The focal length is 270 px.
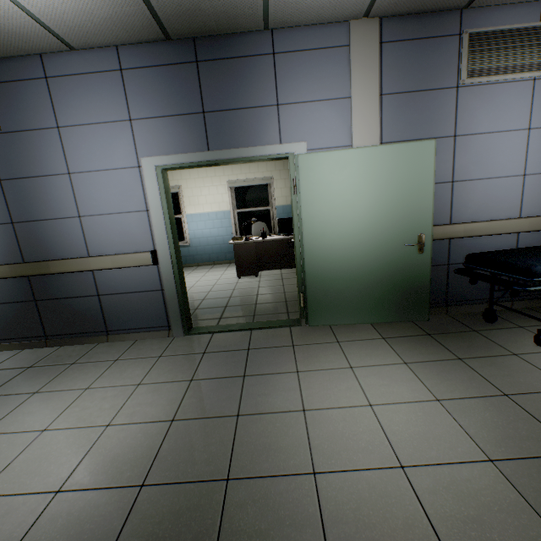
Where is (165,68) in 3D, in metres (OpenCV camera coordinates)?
(-1.12, -2.14, 2.88)

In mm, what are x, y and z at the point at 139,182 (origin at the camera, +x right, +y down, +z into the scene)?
(-1509, -1021, 3125)

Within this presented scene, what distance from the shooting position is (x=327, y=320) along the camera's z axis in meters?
3.36

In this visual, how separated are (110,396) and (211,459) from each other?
1.29m

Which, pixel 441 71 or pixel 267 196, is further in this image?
pixel 267 196

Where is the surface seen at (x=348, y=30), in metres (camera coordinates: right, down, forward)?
(0.81, -2.48, 2.79)

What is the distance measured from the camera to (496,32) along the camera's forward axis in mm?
2789

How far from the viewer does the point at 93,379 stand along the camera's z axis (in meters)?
2.72

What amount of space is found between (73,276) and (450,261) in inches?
184

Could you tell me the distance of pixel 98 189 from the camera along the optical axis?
3145 mm

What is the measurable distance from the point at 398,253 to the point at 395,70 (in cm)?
194

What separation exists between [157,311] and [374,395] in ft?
8.77

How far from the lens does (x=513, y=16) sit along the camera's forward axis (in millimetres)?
2768

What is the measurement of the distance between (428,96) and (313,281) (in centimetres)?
237

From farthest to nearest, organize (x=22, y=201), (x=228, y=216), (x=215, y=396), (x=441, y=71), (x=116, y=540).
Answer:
(x=228, y=216) > (x=22, y=201) > (x=441, y=71) > (x=215, y=396) > (x=116, y=540)

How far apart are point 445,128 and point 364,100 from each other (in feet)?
3.16

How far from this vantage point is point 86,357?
10.4 ft

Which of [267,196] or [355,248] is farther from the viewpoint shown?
[267,196]

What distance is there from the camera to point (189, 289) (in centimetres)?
578

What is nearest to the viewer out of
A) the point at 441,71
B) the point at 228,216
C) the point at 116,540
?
the point at 116,540

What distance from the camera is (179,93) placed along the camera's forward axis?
2926 millimetres

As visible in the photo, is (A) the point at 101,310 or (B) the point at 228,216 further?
(B) the point at 228,216

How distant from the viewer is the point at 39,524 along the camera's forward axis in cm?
142
